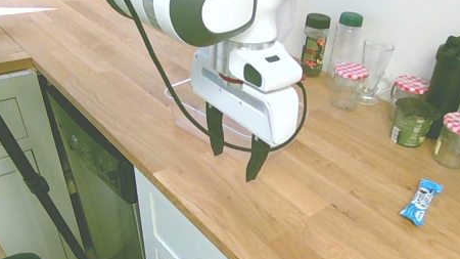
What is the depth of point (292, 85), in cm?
52.4
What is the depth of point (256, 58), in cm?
49.7
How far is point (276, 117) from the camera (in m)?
0.508
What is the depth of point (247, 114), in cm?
55.3
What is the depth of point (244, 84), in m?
0.518
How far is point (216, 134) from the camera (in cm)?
64.8
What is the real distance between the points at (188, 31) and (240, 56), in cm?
9.8
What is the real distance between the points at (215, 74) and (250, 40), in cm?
10.7
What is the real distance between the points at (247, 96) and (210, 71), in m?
0.085
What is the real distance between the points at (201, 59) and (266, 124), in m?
0.150
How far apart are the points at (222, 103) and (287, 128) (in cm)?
11.8
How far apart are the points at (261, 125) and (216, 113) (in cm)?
11.3
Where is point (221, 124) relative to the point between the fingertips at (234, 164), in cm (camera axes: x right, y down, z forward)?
-2.0, -6.4, -1.2
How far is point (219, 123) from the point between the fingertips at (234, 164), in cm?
7.1
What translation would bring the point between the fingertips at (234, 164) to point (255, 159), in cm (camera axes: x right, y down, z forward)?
3.6, -0.6, -6.5
